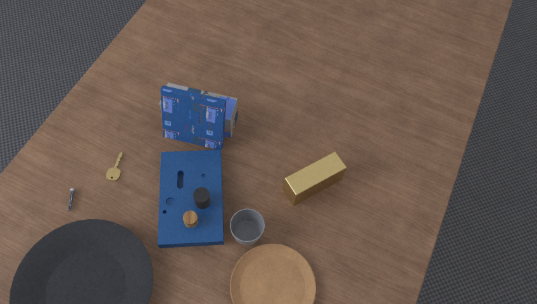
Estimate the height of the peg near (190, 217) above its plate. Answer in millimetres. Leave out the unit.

19

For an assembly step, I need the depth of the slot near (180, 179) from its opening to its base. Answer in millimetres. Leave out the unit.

12

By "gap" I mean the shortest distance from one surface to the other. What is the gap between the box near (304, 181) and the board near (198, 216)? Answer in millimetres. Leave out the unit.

106

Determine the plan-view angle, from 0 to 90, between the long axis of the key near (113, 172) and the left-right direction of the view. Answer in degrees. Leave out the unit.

79

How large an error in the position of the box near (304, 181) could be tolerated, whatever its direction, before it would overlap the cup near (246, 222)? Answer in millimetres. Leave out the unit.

65

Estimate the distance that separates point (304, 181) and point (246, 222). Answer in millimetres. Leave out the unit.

122

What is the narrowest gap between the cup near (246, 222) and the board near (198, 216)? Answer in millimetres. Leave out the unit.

14

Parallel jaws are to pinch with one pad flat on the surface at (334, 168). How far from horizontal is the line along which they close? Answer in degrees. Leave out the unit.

90

